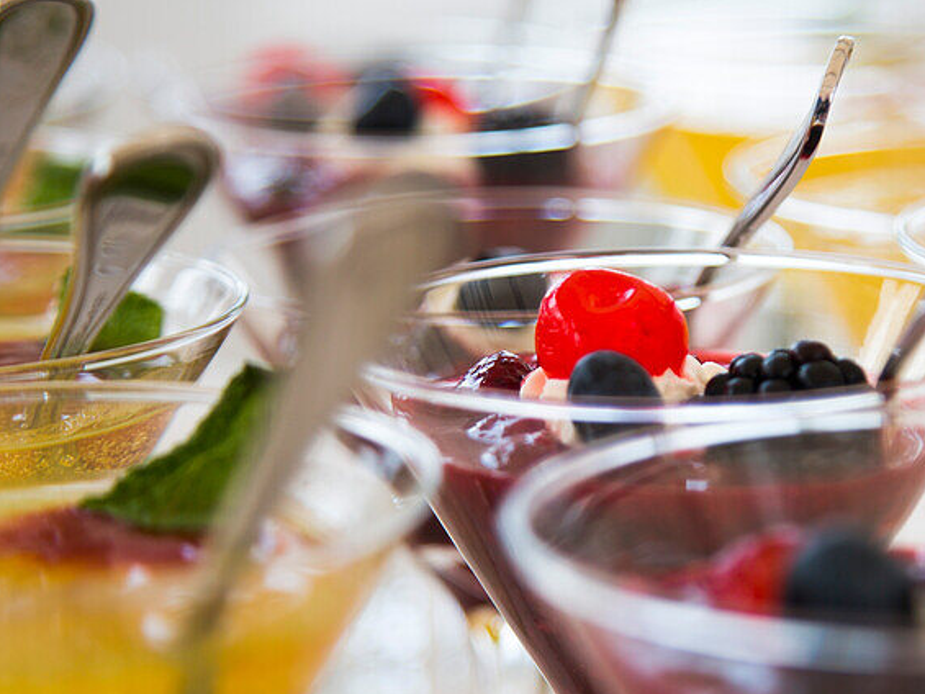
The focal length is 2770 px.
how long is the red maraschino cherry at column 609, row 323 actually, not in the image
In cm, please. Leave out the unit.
2.3
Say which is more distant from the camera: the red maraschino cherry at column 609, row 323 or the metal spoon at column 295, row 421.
red maraschino cherry
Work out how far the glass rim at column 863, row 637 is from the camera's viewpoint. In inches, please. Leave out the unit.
12.3
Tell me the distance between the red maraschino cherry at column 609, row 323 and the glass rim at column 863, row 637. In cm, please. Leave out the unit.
12.1
